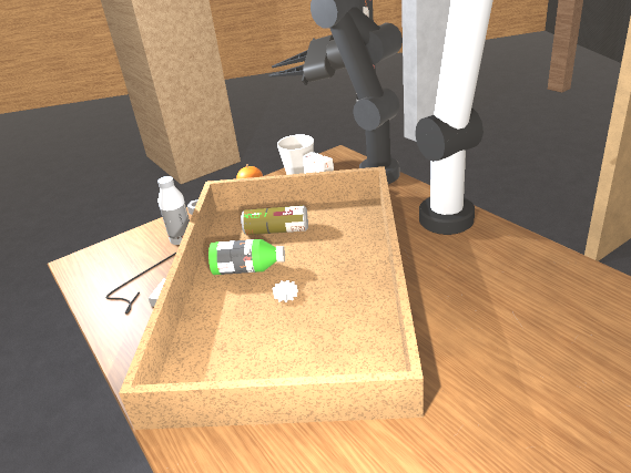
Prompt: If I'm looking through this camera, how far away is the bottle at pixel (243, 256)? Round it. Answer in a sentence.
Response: The picture puts the bottle at pixel (243, 256) at a depth of 100 centimetres.

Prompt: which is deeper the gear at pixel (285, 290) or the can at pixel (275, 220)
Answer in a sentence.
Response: In terms of distance to the camera, between the gear at pixel (285, 290) and the can at pixel (275, 220) the larger belongs to the can.

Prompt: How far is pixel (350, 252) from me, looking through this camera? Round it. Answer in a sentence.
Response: From the viewpoint of this photo, pixel (350, 252) is 107 centimetres away.

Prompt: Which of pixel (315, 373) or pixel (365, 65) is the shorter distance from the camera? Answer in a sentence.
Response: Weighing pixel (315, 373) against pixel (365, 65) for camera distance, the nearer is pixel (315, 373).

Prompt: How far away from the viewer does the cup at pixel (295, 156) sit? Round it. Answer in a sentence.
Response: From the lens, the cup at pixel (295, 156) is about 131 centimetres away.

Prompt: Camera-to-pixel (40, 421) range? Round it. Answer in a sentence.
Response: The distance between the lens and pixel (40, 421) is 165 centimetres.

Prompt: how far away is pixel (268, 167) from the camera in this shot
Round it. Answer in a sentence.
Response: Pixel (268, 167) lies at roughly 294 centimetres from the camera.

